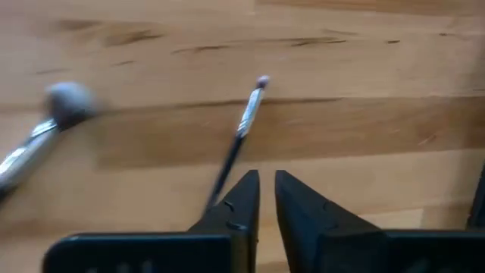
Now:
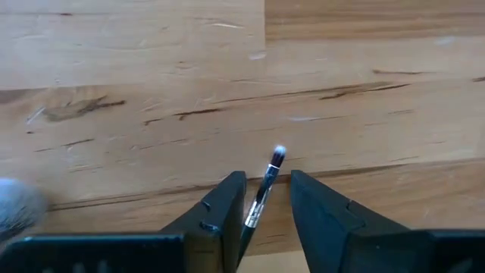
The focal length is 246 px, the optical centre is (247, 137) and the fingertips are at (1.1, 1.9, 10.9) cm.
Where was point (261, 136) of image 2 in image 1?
[251, 68]
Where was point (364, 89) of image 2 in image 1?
[319, 41]
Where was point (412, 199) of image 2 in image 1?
[352, 123]
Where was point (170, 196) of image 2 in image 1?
[182, 110]
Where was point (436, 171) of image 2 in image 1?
[367, 105]
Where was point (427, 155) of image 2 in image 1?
[360, 92]
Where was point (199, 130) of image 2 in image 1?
[211, 60]
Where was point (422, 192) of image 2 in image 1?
[358, 119]
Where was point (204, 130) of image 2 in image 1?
[214, 60]
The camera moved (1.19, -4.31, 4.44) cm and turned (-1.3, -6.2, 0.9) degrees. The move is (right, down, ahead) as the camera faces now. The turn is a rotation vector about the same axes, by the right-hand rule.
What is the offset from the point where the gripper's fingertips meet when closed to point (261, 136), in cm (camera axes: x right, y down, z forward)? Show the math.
In image 1: (251, 68)
Lens distortion: small
Without the rotation = (251, 68) rotated by (1.3, 6.2, -0.9) degrees = (277, 61)
Parallax in y = 61 − 136 = -75 px
Pixels from centre = 61 − 137 = -76 px
Depth = (focal length × move down − pixels from centre × move ahead) ÷ parallax = (246 × (-4.31) − (-76) × 4.44) ÷ (-75) = (-1060.26 − (-337.44)) ÷ (-75) = -722.82 ÷ (-75) = 9.6 cm
Right of the camera = (x − centre x) × depth ÷ focal length = (261 − 247) × 9.6 ÷ 246 = 0.5 cm
Down from the camera = (y − centre y) × depth ÷ focal length = (136 − 137) × 9.6 ÷ 246 = 0.0 cm
Offset = (right, down, depth) − fingertips = (0.5, 0.0, 9.6) − (1.1, 1.9, 10.9) = (-0.6, -1.9, -1.3) cm
Between the fingers? no
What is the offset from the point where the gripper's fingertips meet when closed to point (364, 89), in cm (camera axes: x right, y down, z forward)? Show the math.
In image 1: (319, 41)
Lens distortion: small
Without the rotation = (319, 41) rotated by (1.3, 6.2, -0.9) degrees = (348, 29)
Parallax in y = 29 − 89 = -60 px
Pixels from centre = 29 − 137 = -108 px
Depth = (focal length × move down − pixels from centre × move ahead) ÷ parallax = (246 × (-4.31) − (-108) × 4.44) ÷ (-60) = (-1060.26 − (-479.52)) ÷ (-60) = -580.74 ÷ (-60) = 9.7 cm
Right of the camera = (x − centre x) × depth ÷ focal length = (364 − 247) × 9.7 ÷ 246 = 4.6 cm
Down from the camera = (y − centre y) × depth ÷ focal length = (89 − 137) × 9.7 ÷ 246 = -1.9 cm
Offset = (right, down, depth) − fingertips = (4.6, -1.9, 9.7) − (1.1, 1.9, 10.9) = (3.5, -3.8, -1.2) cm
Between the fingers? no
